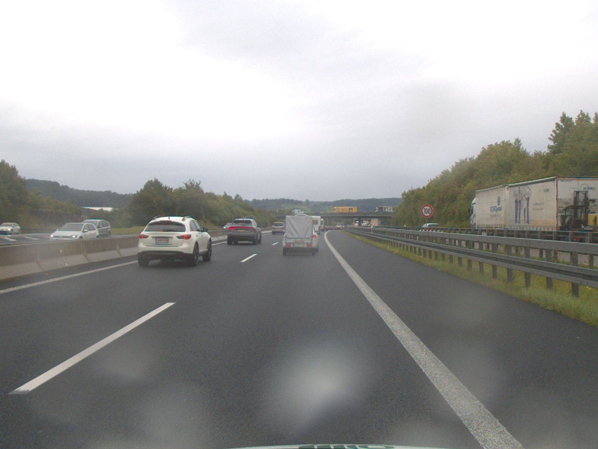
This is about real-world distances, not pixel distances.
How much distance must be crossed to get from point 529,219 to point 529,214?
285mm

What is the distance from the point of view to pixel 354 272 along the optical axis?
1855cm

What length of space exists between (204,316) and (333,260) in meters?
15.1

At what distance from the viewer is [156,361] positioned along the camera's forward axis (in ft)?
22.2

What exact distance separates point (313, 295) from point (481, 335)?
4.95 meters

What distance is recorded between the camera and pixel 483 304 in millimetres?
11403

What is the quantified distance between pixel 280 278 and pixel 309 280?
1124 millimetres

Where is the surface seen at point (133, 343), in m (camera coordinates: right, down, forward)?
(-2.09, 1.43, 7.70)

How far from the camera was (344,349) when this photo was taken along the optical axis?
286 inches

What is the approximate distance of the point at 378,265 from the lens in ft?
72.0

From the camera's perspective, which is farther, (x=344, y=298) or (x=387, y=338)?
(x=344, y=298)

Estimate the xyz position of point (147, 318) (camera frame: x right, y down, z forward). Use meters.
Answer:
(-2.39, 1.41, 9.61)

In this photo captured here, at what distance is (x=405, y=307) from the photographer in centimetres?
1101

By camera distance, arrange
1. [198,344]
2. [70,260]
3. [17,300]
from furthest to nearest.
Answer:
[70,260] → [17,300] → [198,344]

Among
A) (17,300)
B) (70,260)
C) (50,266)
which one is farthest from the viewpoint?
(70,260)

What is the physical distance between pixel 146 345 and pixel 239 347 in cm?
116

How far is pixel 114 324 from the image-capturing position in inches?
356

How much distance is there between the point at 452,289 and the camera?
1386 cm

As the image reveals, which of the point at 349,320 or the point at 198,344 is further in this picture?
the point at 349,320

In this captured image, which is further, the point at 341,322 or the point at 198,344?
the point at 341,322

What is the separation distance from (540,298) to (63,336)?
8734 millimetres

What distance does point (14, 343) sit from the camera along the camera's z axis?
7.58 m

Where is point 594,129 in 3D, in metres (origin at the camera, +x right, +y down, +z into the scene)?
(26.43, -8.07, 53.25)
